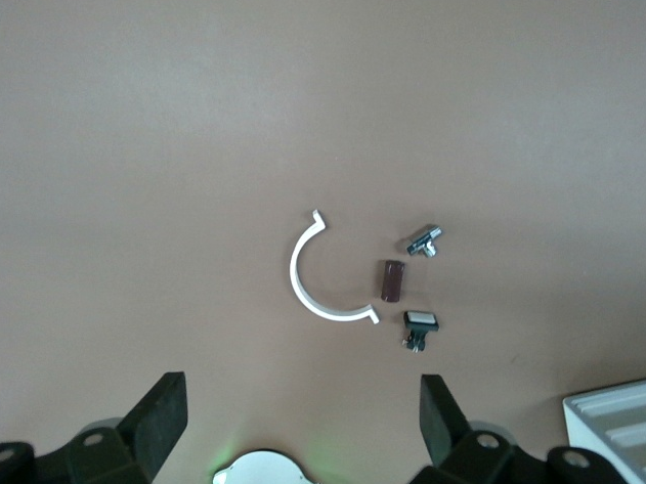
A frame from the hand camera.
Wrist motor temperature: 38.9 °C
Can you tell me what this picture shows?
A robot gripper's dark fingers are over a plain beige-grey surface with a white C-shaped piece, a dark brown block and two small fittings on it, and part of a white tray is at the right edge.
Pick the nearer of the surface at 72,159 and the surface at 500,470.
surface at 500,470
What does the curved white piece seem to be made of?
White plastic
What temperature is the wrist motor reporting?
38.9 °C
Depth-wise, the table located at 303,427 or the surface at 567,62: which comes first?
surface at 567,62
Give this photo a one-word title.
Parts
